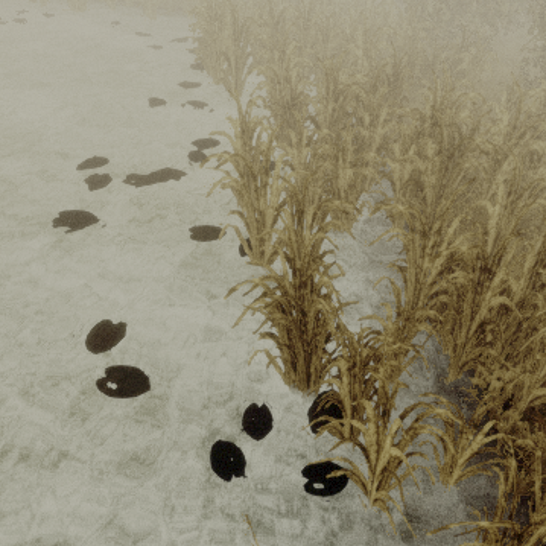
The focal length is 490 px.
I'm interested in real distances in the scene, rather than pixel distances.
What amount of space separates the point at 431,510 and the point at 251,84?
33.8ft

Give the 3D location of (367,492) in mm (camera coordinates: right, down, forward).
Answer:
(781, 1766, 3972)

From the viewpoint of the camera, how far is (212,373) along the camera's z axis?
5.20 meters

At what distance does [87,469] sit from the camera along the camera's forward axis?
4.47 meters

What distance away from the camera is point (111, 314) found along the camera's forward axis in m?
5.86

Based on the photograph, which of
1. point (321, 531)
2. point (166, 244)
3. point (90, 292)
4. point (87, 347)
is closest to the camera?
point (321, 531)

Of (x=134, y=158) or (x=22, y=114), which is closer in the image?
(x=134, y=158)

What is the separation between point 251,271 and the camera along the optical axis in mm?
6460

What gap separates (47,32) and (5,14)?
1.82m

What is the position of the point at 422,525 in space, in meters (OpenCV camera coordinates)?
(1.22, 2.04, 3.93)

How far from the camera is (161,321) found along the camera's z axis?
5.78 m

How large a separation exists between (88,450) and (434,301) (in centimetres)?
348

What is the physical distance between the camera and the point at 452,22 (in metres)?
14.2

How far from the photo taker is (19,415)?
484 centimetres

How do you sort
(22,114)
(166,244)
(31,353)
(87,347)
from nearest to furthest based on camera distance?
(87,347), (31,353), (166,244), (22,114)

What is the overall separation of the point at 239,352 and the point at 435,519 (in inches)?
98.7

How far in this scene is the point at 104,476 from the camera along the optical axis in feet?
14.5

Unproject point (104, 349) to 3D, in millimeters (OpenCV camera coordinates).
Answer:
(-1612, 725, 4964)

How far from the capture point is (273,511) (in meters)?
4.09

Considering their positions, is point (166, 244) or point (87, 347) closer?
point (87, 347)

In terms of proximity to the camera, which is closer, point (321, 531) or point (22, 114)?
point (321, 531)

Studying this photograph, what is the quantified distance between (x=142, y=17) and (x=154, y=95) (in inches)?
236

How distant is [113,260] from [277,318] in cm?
321
